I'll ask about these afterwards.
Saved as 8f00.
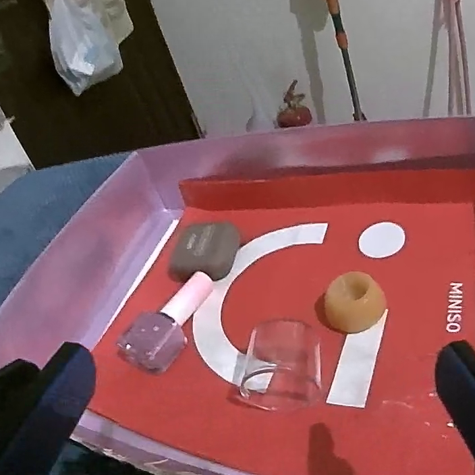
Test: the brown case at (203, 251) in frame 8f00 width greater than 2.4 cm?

yes

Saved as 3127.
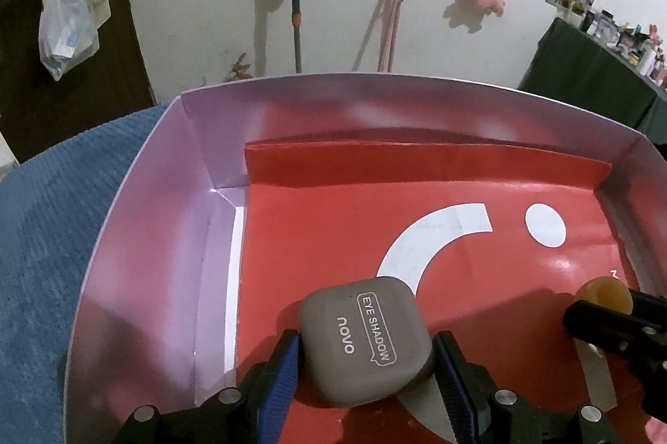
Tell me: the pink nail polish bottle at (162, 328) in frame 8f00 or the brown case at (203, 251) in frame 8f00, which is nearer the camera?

the pink nail polish bottle

